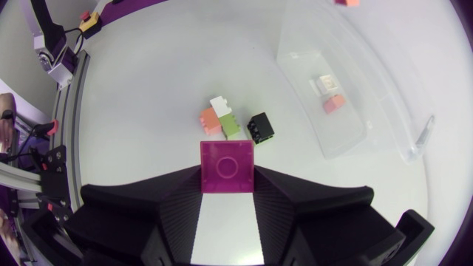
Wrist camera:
Question: need width of the magenta brick
Answer: My estimate is 3.0 cm.

Question: Need depth of the magenta brick from the camera.
Answer: Roughly 9.5 cm.

